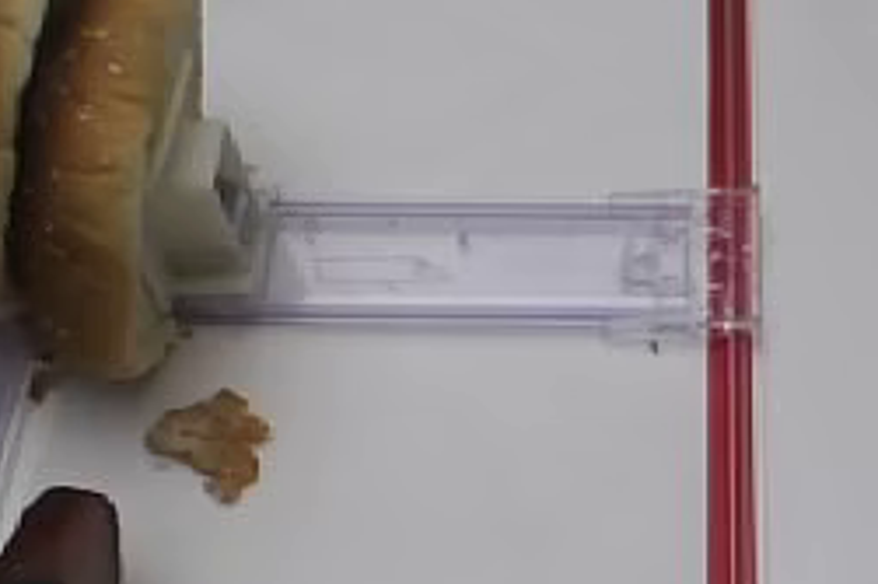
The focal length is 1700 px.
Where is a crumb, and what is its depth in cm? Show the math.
Location: (204, 445)
Opposite edges: (179, 407), (256, 483)
Apparent size = sqrt((256 - 179)**2 + (483 - 407)**2) = 108 px
Physical size ~ 2.4 cm
Distance = focal length * physical size / apparent size = 1700 * 2.4 / 108 = 37.8 cm
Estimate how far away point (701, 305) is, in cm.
37.6
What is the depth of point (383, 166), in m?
0.399
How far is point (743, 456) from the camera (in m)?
0.358
